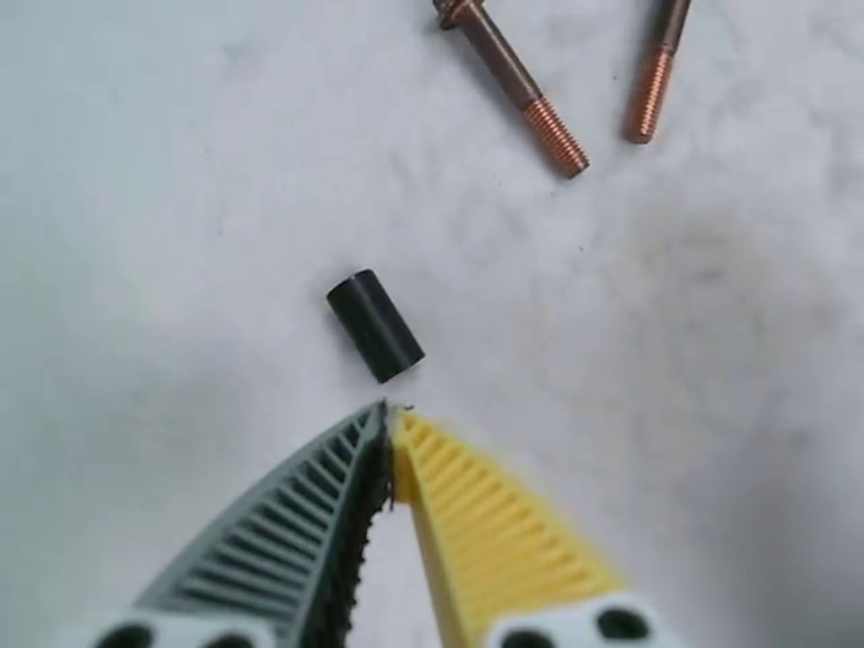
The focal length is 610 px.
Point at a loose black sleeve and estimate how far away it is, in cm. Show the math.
Location: (375, 326)
Edges: (346, 278), (403, 371)
Apparent size = √((403 − 346)² + (371 − 278)²) = 109 px
Physical size ≈ 3.5 cm
Distance from the camera = focal length × physical size / apparent size = 610 × 3.5 / 109 = 19.6 cm
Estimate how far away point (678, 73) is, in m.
0.203
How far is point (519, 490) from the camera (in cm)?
10.4
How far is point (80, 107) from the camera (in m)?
0.217
